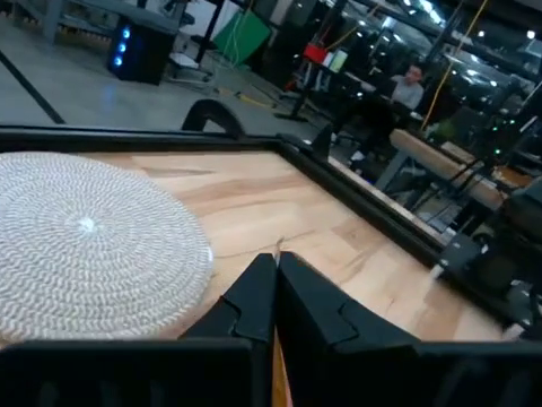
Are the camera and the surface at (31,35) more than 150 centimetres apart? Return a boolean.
true
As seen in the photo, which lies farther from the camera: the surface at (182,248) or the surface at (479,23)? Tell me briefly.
Looks like the surface at (479,23).
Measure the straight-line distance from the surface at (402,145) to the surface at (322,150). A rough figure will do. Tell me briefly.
Somewhere around 107 centimetres.
